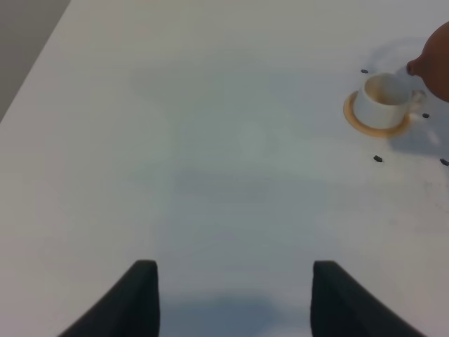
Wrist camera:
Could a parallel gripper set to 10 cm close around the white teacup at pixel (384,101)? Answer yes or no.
yes
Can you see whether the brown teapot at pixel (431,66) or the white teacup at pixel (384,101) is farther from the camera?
white teacup
